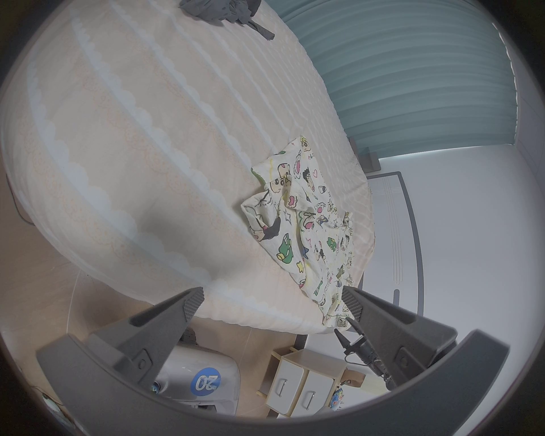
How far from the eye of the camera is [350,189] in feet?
2.547

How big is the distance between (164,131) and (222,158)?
7.2cm

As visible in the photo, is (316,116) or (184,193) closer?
(184,193)

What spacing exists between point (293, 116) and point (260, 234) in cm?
32.1

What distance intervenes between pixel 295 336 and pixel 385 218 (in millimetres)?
1238

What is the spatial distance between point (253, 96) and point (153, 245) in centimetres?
27.9

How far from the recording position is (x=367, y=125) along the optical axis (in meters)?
1.239

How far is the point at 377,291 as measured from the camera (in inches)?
31.99

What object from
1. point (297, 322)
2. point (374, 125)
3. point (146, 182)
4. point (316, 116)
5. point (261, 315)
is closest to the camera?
point (146, 182)

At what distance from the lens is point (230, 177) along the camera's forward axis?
174 mm

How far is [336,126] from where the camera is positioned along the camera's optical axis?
2.742ft

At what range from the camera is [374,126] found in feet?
3.955

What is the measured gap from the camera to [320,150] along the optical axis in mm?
450

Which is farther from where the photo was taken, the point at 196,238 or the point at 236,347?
the point at 236,347

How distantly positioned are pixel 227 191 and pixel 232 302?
0.454 ft

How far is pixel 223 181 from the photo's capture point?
0.544ft

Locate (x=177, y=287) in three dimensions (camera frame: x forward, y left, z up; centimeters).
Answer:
(12.1, 9.2, -6.8)

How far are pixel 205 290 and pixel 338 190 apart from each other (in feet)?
1.931

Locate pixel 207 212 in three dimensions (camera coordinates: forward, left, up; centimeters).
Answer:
(14.8, 6.8, 0.6)

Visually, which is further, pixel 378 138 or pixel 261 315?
pixel 378 138

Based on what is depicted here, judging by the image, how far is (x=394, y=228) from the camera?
96.5 cm

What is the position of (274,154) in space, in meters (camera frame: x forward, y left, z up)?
(0.246, -0.005, 0.110)

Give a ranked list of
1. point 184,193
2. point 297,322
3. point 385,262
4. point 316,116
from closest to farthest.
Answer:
point 184,193 < point 297,322 < point 316,116 < point 385,262
